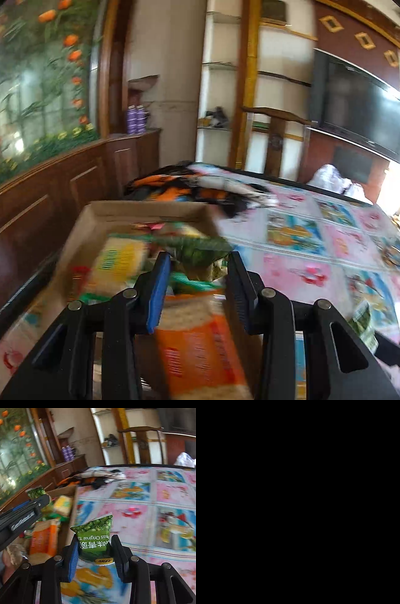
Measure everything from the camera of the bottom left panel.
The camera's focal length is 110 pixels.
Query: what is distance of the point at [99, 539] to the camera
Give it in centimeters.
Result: 10.5
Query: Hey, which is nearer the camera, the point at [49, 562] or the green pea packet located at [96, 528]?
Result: point at [49, 562]
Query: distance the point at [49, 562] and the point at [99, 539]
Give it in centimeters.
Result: 5.3
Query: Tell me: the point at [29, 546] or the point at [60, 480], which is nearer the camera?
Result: point at [29, 546]
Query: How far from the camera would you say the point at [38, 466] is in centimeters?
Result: 113.9
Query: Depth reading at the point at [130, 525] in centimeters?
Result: 23.4
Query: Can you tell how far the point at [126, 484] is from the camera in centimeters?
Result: 39.7
